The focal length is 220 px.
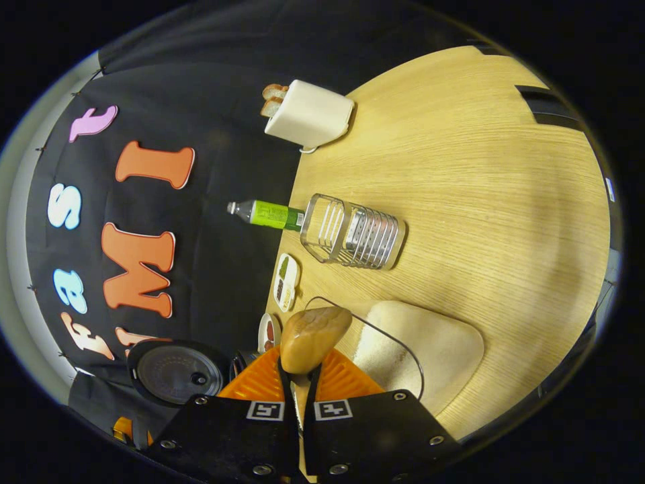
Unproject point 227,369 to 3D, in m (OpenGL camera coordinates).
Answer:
(-0.197, -0.316, -0.352)

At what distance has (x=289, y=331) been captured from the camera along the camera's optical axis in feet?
0.324

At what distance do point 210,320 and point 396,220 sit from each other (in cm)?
78.2

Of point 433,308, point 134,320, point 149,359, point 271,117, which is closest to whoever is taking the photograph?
point 433,308

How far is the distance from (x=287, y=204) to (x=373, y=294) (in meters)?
0.549

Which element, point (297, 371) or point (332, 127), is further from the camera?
point (332, 127)

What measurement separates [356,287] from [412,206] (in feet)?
0.562

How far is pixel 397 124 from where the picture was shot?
0.924 feet

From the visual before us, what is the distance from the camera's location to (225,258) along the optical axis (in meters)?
0.687

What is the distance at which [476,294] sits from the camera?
16.0cm

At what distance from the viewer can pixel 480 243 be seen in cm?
16.7

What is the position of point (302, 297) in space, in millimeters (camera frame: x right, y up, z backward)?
(-50, -160, -524)

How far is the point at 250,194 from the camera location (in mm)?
684

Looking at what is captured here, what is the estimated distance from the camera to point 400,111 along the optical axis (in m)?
0.275

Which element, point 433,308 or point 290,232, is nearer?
point 433,308

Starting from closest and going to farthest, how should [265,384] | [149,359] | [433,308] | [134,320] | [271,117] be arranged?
1. [265,384]
2. [433,308]
3. [149,359]
4. [271,117]
5. [134,320]

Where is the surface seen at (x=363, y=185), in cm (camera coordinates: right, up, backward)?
(7.2, 11.2, -35.6)

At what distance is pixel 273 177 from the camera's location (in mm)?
707

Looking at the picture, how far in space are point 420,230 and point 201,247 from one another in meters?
0.663

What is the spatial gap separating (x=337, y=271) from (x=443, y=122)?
337 mm

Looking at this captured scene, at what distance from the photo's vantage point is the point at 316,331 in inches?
3.80

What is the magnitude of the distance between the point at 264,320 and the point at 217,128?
2.615 ft

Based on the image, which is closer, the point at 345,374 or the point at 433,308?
the point at 345,374
